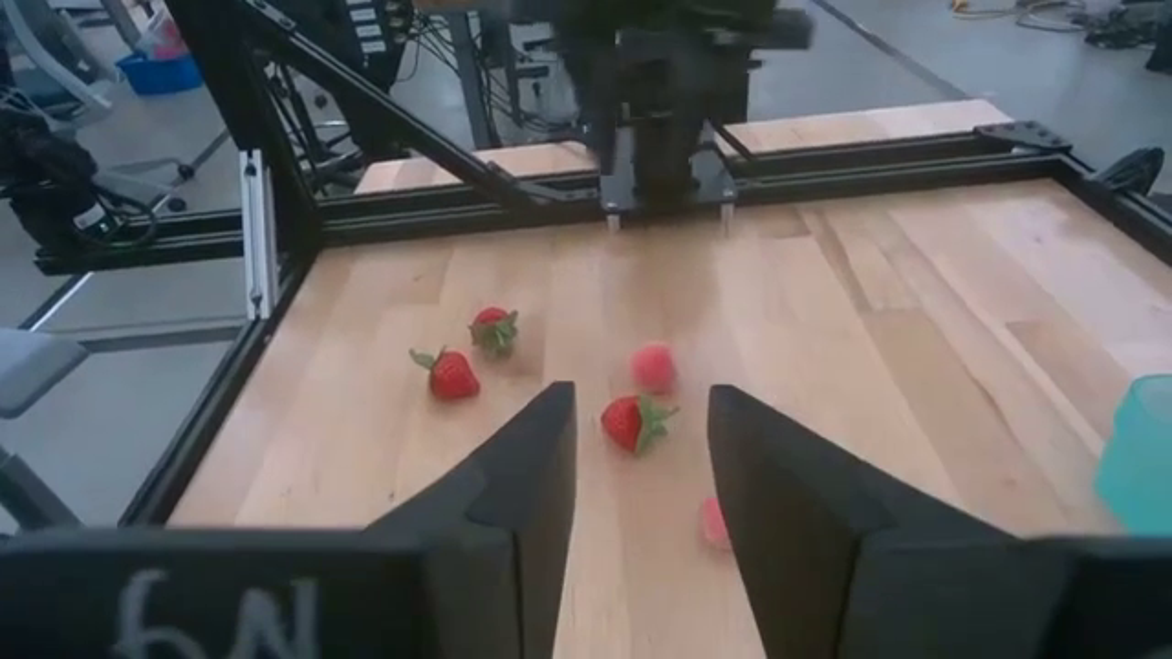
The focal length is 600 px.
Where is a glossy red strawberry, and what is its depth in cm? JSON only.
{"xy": [495, 323], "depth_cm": 43.6}
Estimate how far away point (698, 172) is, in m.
0.572
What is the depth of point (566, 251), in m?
0.550
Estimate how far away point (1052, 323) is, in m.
0.415
